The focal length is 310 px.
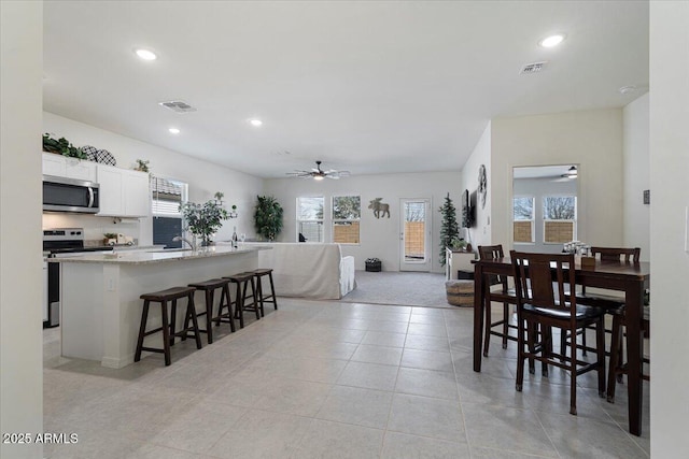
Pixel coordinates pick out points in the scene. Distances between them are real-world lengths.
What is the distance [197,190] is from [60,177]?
9.54 ft

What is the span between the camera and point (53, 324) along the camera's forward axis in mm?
3848

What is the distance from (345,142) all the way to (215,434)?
4.86 meters

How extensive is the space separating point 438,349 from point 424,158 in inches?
192

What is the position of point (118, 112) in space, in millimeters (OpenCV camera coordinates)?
(-3041, -1582, 4242)

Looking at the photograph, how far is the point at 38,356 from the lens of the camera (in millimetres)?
1178

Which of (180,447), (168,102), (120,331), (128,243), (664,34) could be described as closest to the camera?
(664,34)

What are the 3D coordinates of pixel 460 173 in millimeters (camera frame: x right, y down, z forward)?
(3112, -1505, 8461)

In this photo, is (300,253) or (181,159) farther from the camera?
(181,159)

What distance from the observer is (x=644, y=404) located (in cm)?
211

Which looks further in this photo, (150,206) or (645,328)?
(150,206)

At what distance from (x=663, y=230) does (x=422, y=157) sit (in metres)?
6.13

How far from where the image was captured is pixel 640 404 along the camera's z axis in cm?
180

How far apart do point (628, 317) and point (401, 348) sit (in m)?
1.77

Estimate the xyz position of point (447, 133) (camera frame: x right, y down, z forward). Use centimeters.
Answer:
(169, -158, 518)

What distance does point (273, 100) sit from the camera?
3.83m

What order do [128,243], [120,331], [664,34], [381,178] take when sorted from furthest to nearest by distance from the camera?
[381,178] → [128,243] → [120,331] → [664,34]

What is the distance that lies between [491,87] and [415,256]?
18.9 ft

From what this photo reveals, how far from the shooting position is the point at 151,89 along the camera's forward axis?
355 centimetres

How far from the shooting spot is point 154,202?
19.1ft

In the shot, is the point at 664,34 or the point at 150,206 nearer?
the point at 664,34

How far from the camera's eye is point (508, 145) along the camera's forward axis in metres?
4.41

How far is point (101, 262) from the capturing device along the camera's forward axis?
2.68 m
